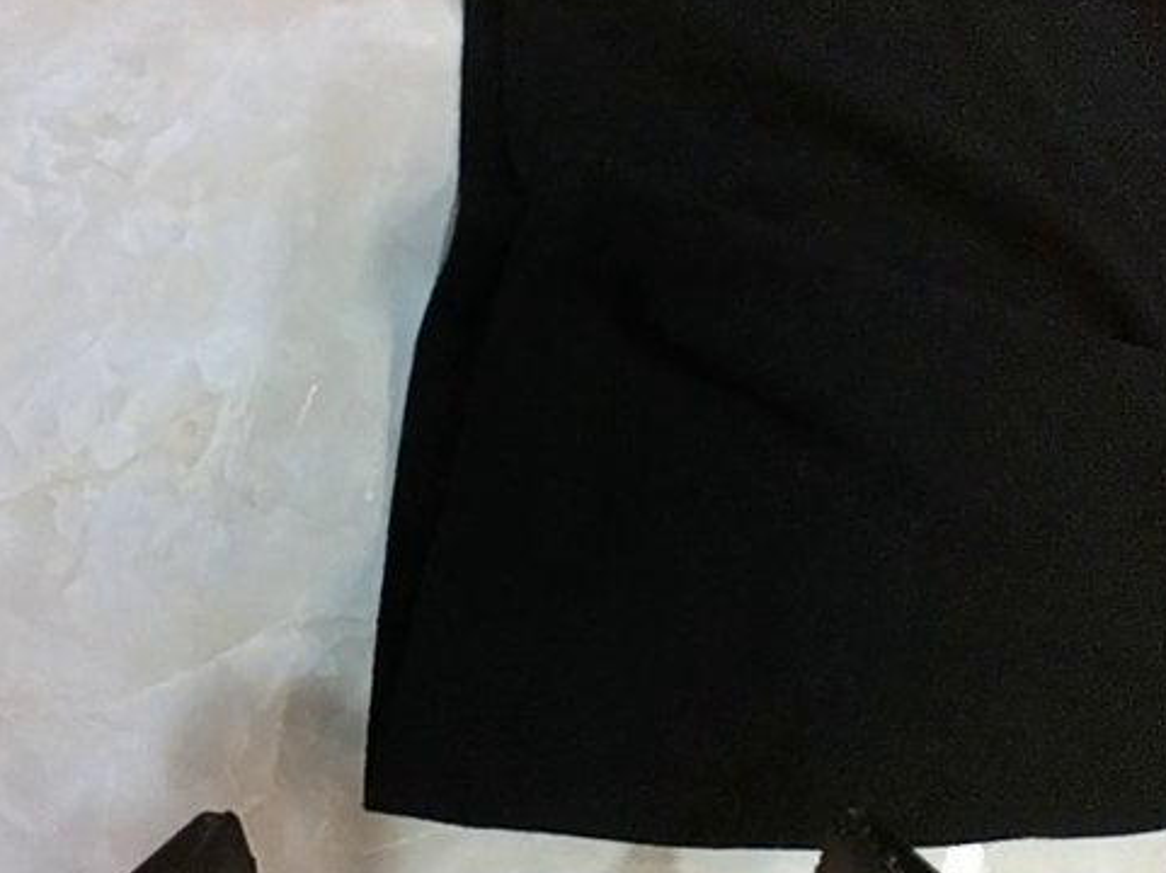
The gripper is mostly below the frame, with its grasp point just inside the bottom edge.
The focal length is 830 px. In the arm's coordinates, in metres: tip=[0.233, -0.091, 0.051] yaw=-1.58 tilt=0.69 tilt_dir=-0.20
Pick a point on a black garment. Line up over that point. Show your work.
Black garment: at (854, 464)
Spot straight below the gripper: (492, 797)
Offset right in the picture ≈ 0.074 m
Offset up in the picture ≈ 0.063 m
Picture right, in the arm's axes = (cos(yaw), sin(yaw)) = (cos(-1.58), sin(-1.58)) = (-0.009, -1.000)
Picture up, in the arm's axes = (-sin(yaw), cos(yaw)) = (1.000, -0.009)
Move = offset right * picture right + offset up * picture up = 0.074 * (-0.009, -1.000) + 0.063 * (1.000, -0.009) = (0.062, -0.075) m
Goal = tip + move = (0.233, -0.091) + (0.062, -0.075) = (0.295, -0.166) m
Distance to move = sqrt(0.062^2 + (-0.075)^2) = 0.097 m
Already lined up (within 0.02 m)? 0.097 >= 0.02, so no
